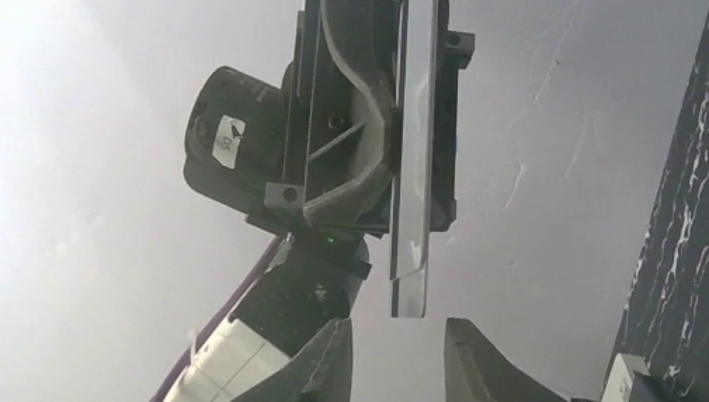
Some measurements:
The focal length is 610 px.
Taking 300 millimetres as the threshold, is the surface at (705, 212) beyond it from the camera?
Yes.
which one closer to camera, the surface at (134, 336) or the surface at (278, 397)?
The surface at (278, 397).
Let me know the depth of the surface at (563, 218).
699 millimetres.
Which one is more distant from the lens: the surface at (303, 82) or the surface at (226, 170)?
The surface at (226, 170).
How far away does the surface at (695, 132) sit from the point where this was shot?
545 millimetres.
